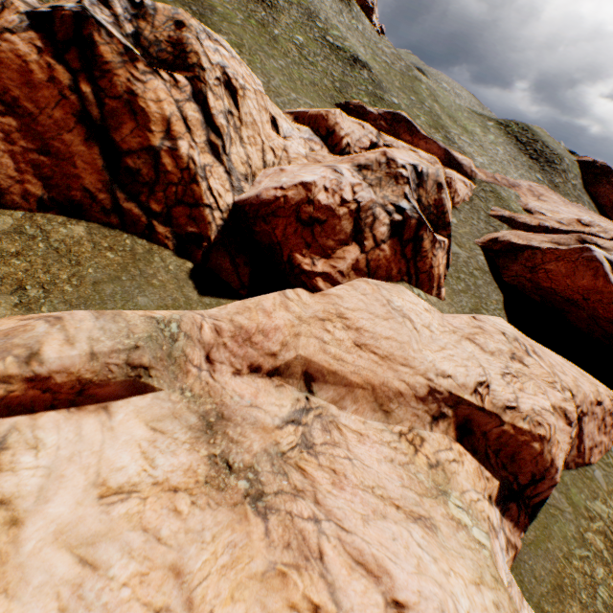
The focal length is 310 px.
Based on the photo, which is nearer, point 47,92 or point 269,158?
point 47,92

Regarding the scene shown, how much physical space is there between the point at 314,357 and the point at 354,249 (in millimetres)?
6789

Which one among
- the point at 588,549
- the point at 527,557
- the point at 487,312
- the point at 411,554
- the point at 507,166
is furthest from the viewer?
the point at 507,166

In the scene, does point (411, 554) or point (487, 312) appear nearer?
point (411, 554)

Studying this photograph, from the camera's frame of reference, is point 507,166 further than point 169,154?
Yes

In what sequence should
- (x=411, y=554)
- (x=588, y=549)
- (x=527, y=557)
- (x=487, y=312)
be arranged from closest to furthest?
(x=411, y=554)
(x=527, y=557)
(x=588, y=549)
(x=487, y=312)

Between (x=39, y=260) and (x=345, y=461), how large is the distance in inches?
529

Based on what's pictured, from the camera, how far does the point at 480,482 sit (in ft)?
37.8

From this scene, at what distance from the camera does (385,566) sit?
647 centimetres

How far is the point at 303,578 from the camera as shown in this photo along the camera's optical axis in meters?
6.33

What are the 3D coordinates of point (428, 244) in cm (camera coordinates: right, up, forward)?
(741, 375, 1861)

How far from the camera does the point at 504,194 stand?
120 ft

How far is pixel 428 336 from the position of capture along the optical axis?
15.1 m

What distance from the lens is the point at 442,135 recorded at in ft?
136

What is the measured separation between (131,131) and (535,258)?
29202 mm

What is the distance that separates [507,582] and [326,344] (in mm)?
9955

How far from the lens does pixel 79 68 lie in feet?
42.5

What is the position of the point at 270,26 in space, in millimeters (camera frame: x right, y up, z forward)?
(-4453, 34734, 38000)

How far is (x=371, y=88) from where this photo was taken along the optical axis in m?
40.6

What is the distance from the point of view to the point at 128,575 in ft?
20.4

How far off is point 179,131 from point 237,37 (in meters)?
25.4

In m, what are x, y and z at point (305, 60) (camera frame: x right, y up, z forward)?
(-0.18, 29.93, 37.34)

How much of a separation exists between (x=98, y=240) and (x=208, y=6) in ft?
118
